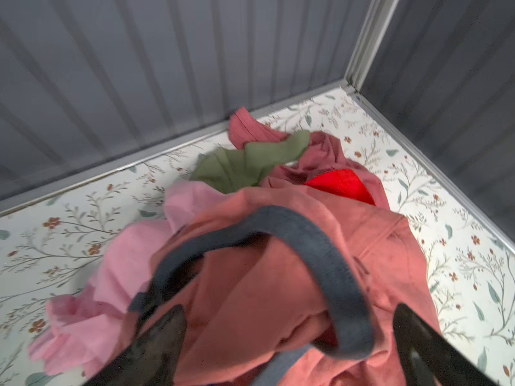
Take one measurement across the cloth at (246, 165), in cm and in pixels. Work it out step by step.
Physical span ≈ 18.7 cm
Edge pixels: (190, 177), (301, 154)
Span in the image = √((301 - 190)² + (177 - 154)²) = 113 px
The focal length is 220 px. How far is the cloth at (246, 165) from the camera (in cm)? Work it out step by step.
Distance = focal length · physical span / span in the image = 220 · 18.7 / 113 = 36.4 cm
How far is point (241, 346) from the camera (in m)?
0.10
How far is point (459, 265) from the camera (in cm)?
36.4
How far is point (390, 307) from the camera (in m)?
0.21
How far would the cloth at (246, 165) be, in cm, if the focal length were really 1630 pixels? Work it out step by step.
Distance = focal length · physical span / span in the image = 1630 · 18.7 / 113 = 269.7 cm
